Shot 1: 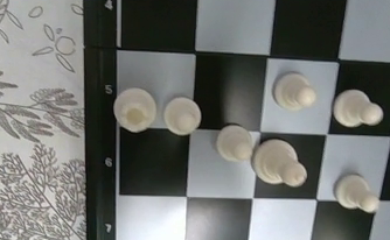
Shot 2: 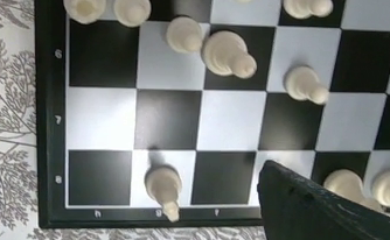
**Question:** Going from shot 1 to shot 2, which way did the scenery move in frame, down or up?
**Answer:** up

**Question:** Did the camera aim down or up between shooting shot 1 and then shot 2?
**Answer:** down

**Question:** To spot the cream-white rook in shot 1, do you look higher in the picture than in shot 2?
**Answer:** no

